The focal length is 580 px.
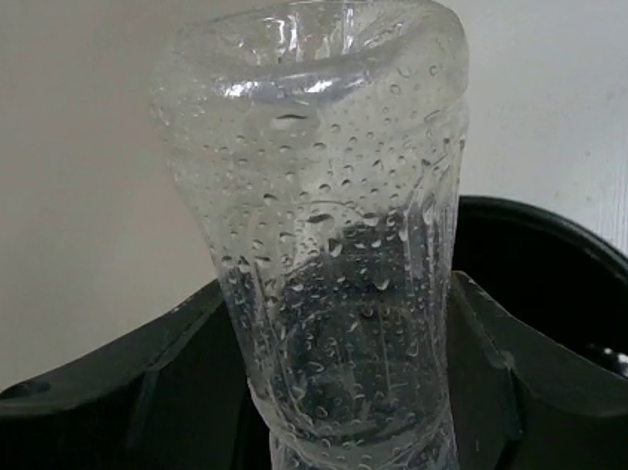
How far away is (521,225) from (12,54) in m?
0.401

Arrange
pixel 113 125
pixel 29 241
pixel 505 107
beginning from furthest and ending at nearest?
1. pixel 505 107
2. pixel 113 125
3. pixel 29 241

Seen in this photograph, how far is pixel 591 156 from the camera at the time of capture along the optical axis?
0.501 meters

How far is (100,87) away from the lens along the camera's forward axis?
1.696 feet

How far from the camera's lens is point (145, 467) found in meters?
0.079

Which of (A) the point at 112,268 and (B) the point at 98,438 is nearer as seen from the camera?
(B) the point at 98,438

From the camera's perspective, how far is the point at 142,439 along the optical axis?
77 millimetres

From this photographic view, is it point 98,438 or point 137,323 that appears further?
point 137,323

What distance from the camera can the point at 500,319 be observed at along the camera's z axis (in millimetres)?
105

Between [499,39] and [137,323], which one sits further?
[499,39]

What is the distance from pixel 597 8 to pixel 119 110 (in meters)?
0.466

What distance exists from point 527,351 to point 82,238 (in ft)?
1.564

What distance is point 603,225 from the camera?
476mm

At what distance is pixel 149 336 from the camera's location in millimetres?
101

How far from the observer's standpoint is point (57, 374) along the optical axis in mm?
85

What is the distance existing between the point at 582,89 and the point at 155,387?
0.547m

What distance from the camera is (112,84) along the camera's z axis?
52.6 cm

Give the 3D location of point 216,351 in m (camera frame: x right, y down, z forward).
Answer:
(-0.018, 0.022, 0.112)

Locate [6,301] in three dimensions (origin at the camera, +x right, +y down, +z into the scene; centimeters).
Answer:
(-22.8, 4.9, 46.2)

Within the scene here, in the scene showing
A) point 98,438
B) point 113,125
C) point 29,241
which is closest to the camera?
point 98,438

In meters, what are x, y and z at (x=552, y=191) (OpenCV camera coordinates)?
(0.220, -0.040, 0.514)

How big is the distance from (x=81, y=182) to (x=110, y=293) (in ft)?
0.327

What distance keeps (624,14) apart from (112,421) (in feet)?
1.985
